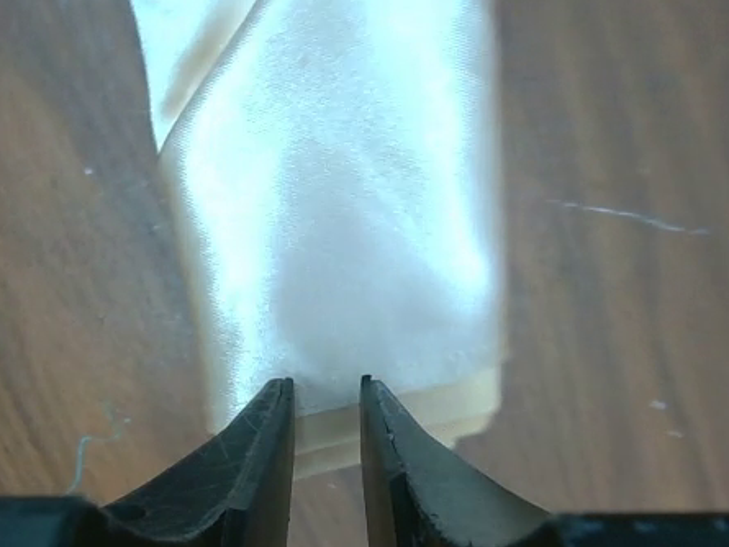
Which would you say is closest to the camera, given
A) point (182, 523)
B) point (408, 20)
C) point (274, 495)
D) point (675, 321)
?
point (182, 523)

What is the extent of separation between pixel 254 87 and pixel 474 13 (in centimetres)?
5.8

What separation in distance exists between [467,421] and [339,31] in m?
0.115

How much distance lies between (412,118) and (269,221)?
0.046 meters

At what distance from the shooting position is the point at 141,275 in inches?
7.03

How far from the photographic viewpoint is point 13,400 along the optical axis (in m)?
0.186

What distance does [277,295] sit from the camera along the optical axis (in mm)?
179

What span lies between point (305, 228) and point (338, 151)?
22mm

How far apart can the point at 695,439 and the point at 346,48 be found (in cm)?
15.4

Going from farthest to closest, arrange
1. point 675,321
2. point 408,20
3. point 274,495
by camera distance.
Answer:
1. point 675,321
2. point 408,20
3. point 274,495

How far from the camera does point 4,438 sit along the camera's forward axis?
7.45 inches

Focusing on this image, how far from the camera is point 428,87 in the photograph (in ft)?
0.552

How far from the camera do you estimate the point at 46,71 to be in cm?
16.5

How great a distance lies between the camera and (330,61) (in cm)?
16.5

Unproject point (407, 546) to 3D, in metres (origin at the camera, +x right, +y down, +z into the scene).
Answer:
(0.005, 0.034, 0.079)

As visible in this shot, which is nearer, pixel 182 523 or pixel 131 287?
pixel 182 523

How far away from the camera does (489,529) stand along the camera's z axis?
0.066m

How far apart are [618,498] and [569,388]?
0.043 metres

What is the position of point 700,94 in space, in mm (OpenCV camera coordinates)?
(87, -46, 173)

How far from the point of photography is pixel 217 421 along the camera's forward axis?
19.0cm

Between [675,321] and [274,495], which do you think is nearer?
[274,495]

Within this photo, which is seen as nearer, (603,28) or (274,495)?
(274,495)

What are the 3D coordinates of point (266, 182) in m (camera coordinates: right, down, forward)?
(-0.026, -0.024, 0.171)
